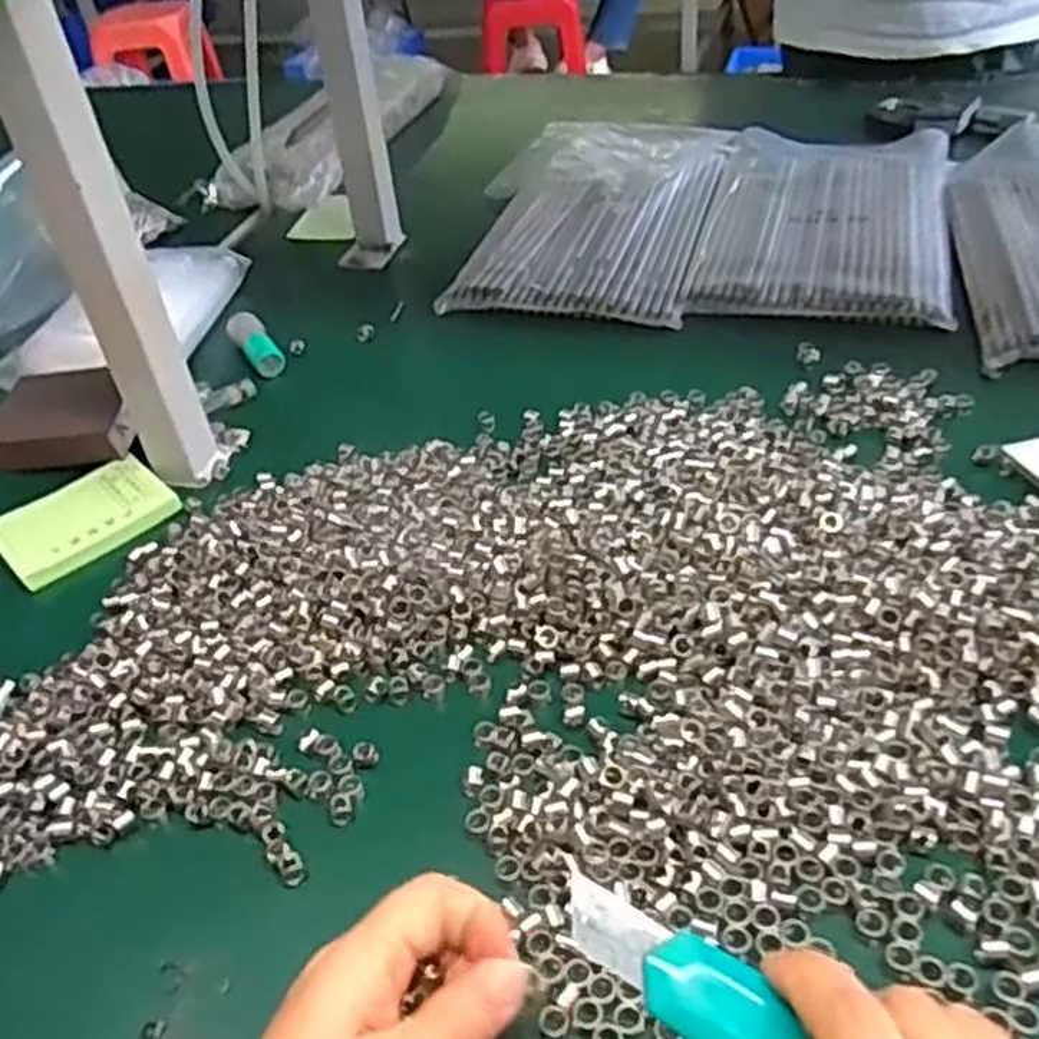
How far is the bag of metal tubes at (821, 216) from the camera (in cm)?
79.8
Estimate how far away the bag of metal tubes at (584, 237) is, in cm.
83.5
